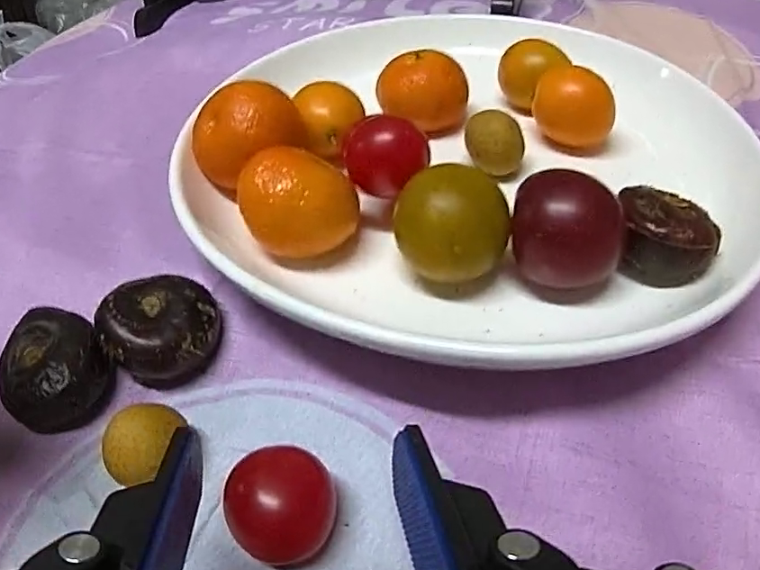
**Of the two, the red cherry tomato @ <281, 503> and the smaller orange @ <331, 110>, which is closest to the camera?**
The nearer one is the red cherry tomato.

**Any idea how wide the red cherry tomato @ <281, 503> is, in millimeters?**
My estimate is 27 millimeters.

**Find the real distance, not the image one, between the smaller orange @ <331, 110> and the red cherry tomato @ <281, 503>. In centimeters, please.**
I'd say 15.9 centimeters.

